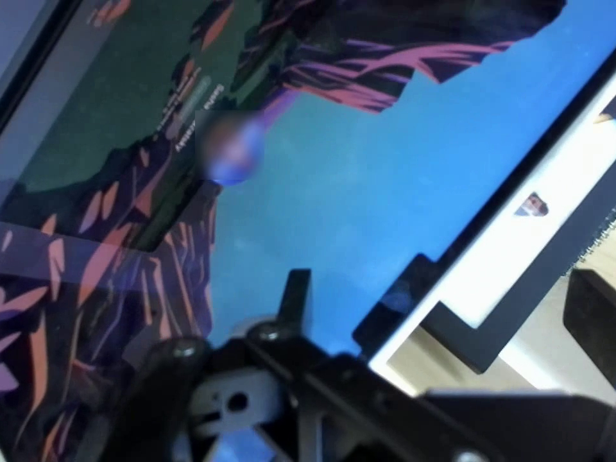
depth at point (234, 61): 19.5 centimetres
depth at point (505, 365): 37.6 centimetres
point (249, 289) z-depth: 17.9 centimetres
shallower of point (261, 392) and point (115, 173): point (261, 392)
